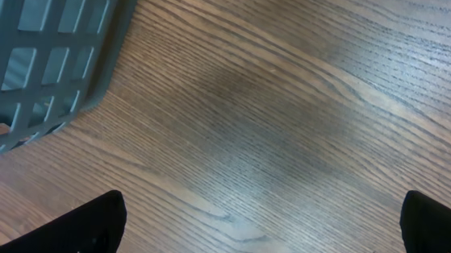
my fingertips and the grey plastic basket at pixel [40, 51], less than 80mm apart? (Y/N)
N
